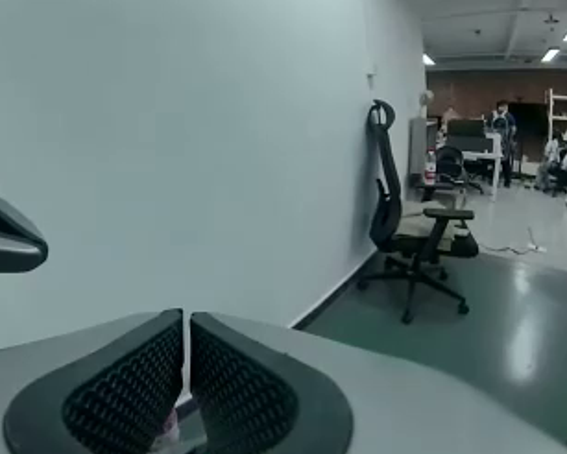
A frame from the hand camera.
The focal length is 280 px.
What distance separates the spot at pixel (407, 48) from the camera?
87.3 inches
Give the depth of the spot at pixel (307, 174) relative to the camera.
47.0 inches
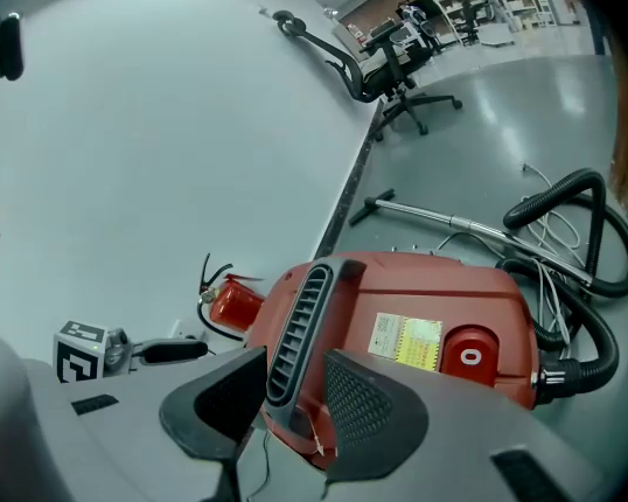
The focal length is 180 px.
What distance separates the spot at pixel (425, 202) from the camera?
27.3 inches
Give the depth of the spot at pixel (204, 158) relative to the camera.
18.9 inches
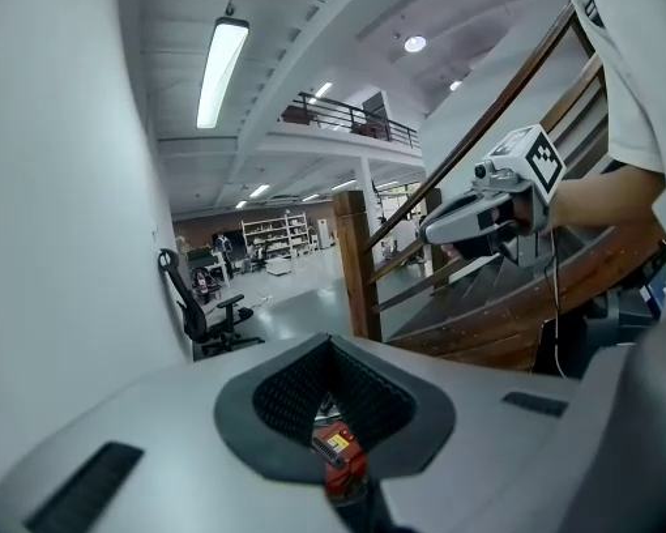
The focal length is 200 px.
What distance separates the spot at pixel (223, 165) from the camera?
126.2 inches
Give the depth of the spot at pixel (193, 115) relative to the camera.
58.7 inches
